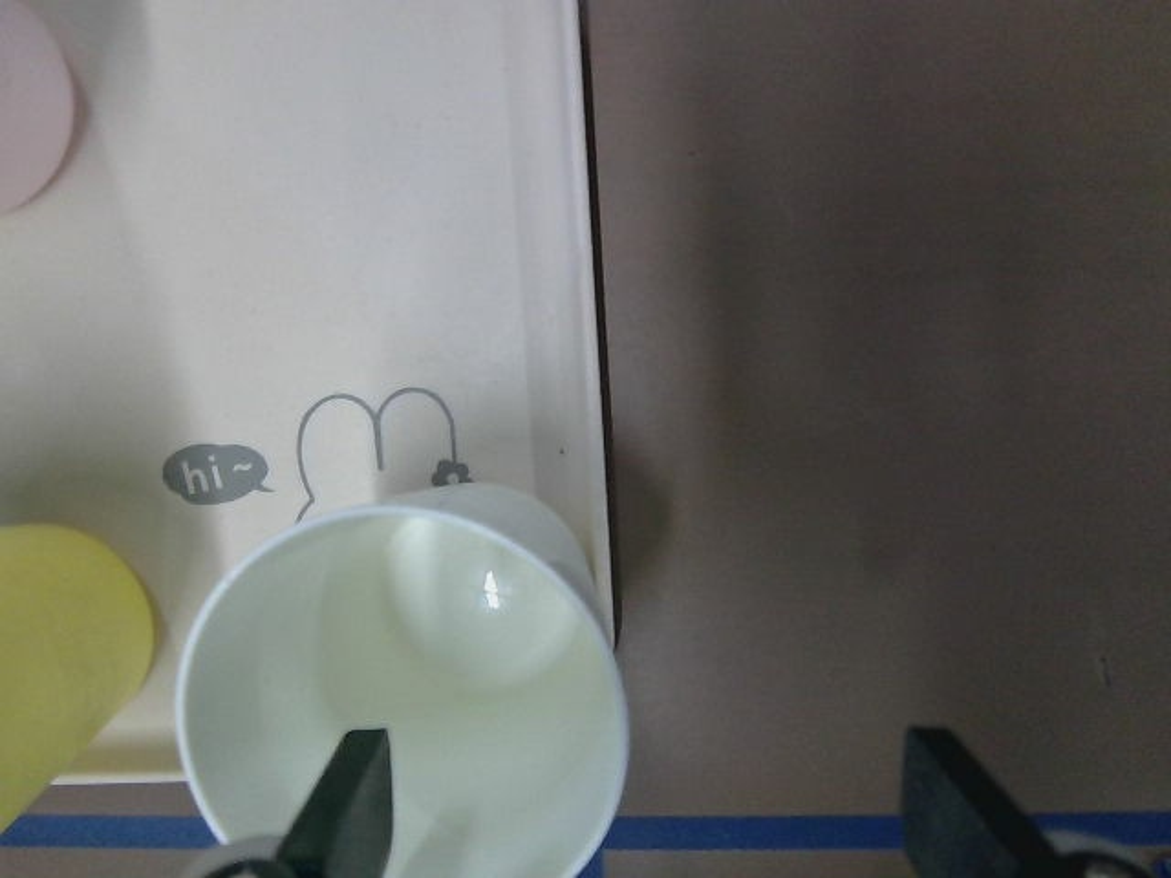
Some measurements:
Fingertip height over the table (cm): 6.8
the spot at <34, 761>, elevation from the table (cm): 6.2
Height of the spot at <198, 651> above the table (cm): 8.4
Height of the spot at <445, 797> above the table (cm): 4.9
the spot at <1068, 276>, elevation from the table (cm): 0.0
